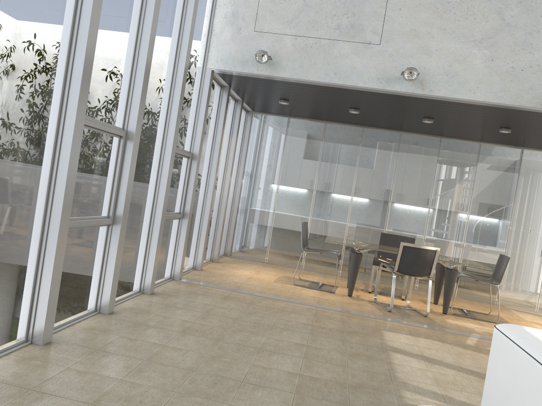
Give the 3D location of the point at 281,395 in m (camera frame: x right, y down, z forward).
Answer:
(0.07, 1.24, 3.02)

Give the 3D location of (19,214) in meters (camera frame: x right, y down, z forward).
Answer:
(-1.58, 0.07, 2.95)

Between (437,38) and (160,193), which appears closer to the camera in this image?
(160,193)

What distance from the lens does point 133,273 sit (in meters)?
4.79

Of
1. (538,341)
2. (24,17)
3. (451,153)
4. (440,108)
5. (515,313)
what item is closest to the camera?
(538,341)

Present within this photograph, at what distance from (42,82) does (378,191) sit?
6.29 meters

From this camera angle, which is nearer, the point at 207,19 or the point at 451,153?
the point at 207,19

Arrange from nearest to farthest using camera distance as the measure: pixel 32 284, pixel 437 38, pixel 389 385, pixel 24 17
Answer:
pixel 24 17, pixel 32 284, pixel 389 385, pixel 437 38

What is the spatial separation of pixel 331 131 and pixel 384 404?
19.3 feet

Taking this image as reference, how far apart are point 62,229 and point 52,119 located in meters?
0.75

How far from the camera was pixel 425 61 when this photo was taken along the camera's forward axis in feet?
18.0

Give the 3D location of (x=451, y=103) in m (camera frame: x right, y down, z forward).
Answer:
(2.19, -1.21, 5.69)

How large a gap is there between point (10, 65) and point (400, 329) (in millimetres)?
4487

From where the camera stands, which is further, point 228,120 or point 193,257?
point 228,120

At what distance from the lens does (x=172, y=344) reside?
362cm

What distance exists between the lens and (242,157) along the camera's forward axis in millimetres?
8599

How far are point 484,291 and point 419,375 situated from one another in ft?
15.8

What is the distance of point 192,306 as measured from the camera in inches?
190

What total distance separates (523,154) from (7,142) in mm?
7740

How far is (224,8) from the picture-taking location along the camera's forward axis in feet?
19.2

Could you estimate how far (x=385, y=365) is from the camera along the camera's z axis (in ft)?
12.9

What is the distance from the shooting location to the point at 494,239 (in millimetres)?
7957

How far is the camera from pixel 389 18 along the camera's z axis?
5543 millimetres
